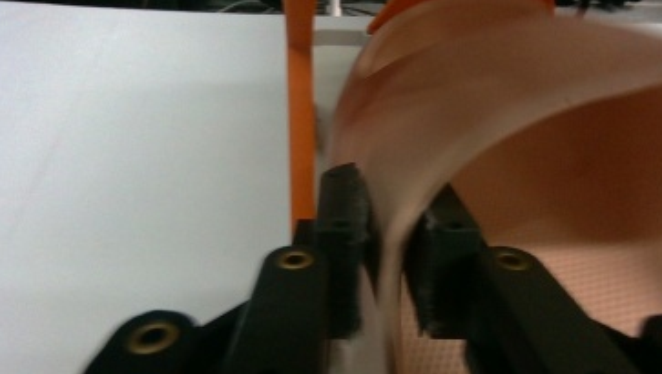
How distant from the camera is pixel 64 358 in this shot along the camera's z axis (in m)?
0.133

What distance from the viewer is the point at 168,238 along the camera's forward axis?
0.551ft

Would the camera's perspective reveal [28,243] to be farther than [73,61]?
No

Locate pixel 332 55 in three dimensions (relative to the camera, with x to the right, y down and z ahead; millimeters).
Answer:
(1, -89, 270)

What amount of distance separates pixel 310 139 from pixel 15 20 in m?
0.303

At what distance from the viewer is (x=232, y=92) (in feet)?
0.800

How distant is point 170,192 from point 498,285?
0.158 meters

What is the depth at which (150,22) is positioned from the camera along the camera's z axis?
0.304 metres

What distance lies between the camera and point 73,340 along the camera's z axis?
138 mm

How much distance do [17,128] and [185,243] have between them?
5.11 inches

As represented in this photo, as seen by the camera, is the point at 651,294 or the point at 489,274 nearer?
the point at 489,274

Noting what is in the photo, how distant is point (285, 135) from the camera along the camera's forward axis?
21.5cm

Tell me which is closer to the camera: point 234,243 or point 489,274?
point 489,274

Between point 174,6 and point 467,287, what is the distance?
1542 millimetres

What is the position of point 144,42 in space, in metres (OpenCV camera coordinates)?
(-0.132, -0.102, 0.284)

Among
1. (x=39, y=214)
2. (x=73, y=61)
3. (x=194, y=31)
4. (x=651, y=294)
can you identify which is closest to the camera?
(x=651, y=294)

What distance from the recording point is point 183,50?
277mm

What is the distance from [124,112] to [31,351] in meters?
0.135

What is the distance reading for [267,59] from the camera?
0.891 ft

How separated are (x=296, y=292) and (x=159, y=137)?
6.91 inches

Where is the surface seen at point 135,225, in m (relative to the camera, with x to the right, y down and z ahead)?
(-0.084, 0.016, 0.172)

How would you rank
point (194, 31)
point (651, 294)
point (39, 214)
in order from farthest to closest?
point (194, 31) → point (39, 214) → point (651, 294)

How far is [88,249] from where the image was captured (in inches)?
6.43
